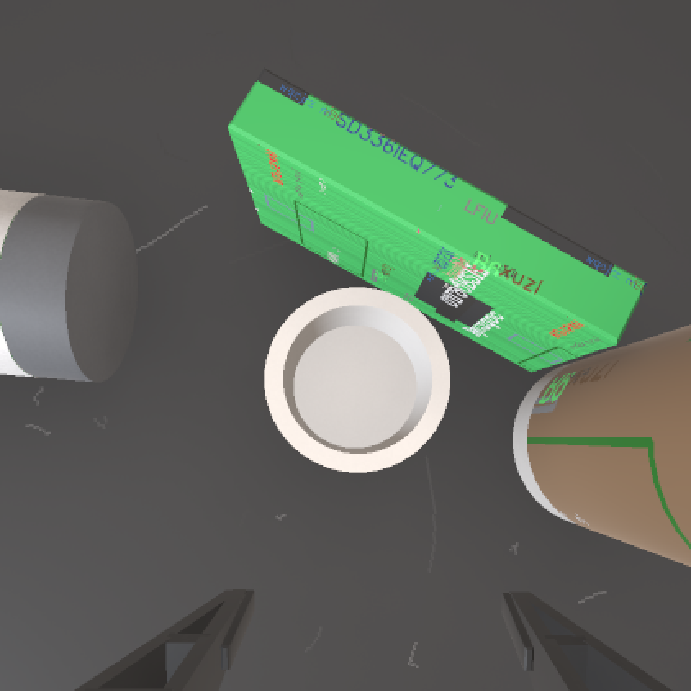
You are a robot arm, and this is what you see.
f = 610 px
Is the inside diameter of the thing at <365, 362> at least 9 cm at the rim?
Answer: No.
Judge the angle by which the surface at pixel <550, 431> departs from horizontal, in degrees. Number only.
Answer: 90
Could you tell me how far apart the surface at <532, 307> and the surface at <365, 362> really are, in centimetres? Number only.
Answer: 6
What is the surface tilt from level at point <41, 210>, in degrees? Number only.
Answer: 40
